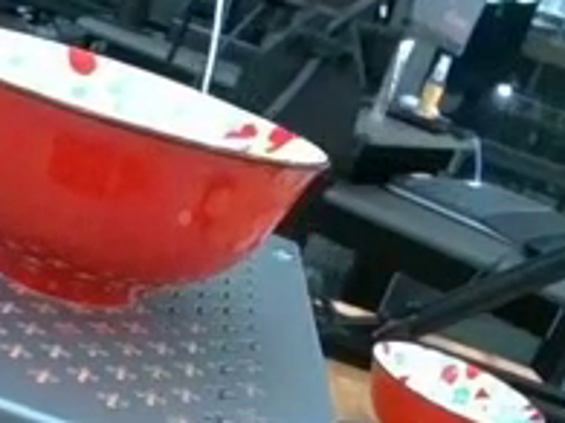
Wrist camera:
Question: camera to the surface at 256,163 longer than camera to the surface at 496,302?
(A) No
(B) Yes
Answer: A

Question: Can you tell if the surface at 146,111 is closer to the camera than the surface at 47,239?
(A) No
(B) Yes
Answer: A

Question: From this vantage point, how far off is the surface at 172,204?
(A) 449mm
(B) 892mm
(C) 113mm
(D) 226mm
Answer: D

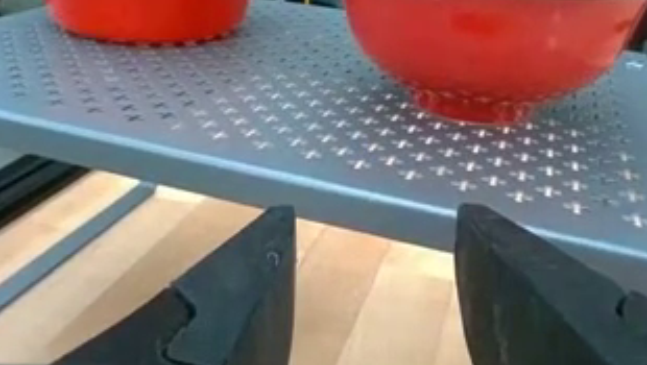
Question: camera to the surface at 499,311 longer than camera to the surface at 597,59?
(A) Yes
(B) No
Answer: B

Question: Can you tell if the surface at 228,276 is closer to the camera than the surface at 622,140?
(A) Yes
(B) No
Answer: A

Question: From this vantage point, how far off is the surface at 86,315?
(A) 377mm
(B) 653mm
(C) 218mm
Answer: A

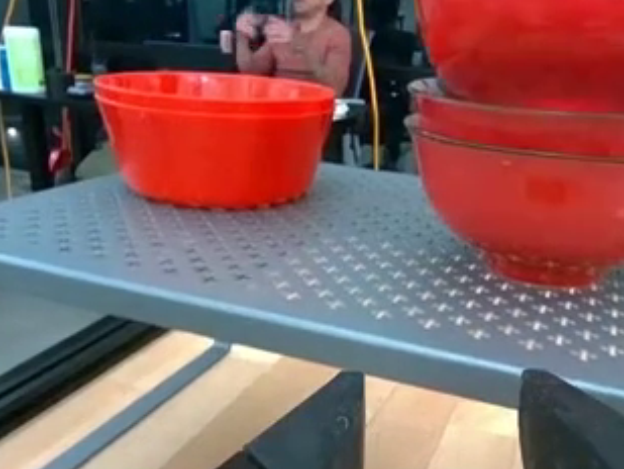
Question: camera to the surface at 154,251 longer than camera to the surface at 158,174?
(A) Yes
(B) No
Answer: B

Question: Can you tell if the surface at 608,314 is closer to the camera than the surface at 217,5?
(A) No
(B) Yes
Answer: B

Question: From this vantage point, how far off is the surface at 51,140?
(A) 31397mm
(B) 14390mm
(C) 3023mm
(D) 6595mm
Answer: C

